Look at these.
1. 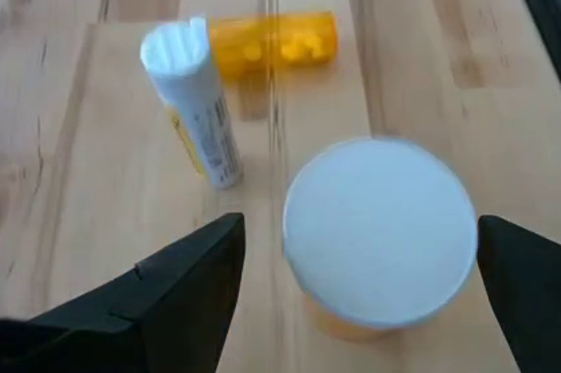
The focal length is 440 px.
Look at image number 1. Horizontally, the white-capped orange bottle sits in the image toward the right.
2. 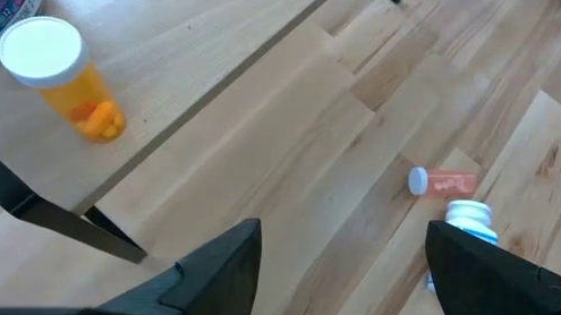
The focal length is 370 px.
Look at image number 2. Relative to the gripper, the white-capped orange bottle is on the left.
